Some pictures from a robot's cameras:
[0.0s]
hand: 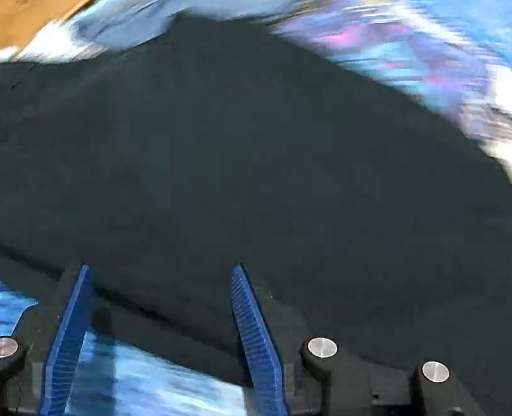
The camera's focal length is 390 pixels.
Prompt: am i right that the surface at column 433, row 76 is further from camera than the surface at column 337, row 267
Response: yes

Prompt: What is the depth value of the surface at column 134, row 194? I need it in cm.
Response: 18.4 cm

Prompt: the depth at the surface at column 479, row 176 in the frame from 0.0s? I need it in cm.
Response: 19.6 cm

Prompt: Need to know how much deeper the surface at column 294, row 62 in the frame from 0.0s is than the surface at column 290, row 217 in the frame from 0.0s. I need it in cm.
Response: 5.9 cm

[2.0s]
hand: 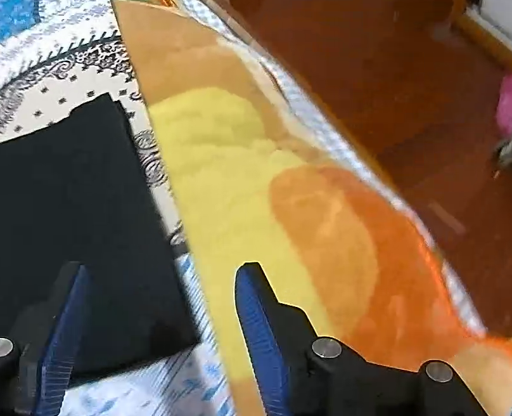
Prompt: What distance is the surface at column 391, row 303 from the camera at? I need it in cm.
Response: 19.9 cm

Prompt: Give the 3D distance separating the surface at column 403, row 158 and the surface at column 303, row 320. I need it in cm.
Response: 88.8 cm

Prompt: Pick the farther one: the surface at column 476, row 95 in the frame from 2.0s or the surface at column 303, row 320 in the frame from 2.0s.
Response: the surface at column 476, row 95 in the frame from 2.0s

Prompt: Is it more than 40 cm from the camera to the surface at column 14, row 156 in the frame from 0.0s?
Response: no

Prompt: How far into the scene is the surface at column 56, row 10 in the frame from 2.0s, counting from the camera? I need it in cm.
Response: 35.4 cm

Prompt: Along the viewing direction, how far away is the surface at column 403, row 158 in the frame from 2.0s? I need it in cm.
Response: 89.8 cm

